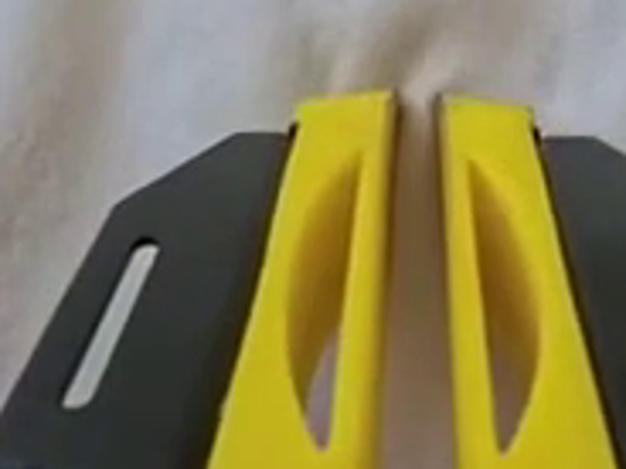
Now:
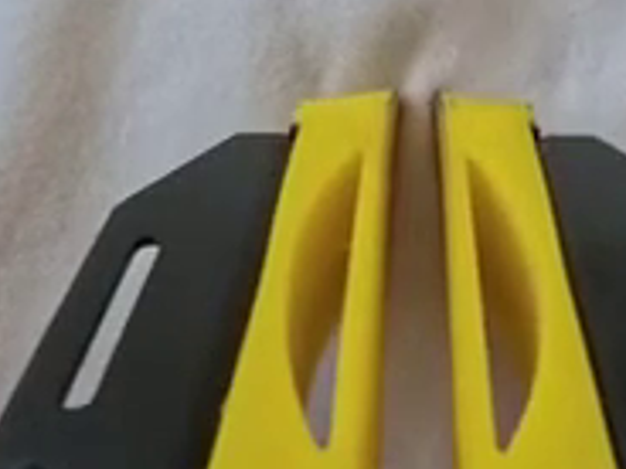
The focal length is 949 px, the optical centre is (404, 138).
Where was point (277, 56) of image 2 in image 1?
[284, 51]
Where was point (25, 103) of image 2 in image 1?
[21, 82]
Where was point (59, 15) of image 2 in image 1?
out of view
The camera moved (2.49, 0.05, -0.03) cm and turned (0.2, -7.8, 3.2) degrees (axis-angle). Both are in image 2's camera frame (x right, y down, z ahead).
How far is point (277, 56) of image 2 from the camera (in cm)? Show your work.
Same point in image 1: (284, 51)
Lens distortion: small
With the camera's turn undone = (284, 51) rotated by (-0.2, 7.8, -3.2) degrees = (409, 58)
Shift in x = 409 − 277 = 132 px
Pixels from centre = 409 − 404 = 5 px
Depth = (focal length × move right − pixels from centre × move ahead) ÷ shift = (949 × 2.49 − 5 × (-0.03)) ÷ 132 = (2363.01 − (-0.15)) ÷ 132 = 2363.16 ÷ 132 = 17.9 cm
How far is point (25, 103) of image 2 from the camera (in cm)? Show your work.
Same point in image 1: (21, 82)
Lens distortion: too large to triangulate
Depth ≈ 17.2 cm
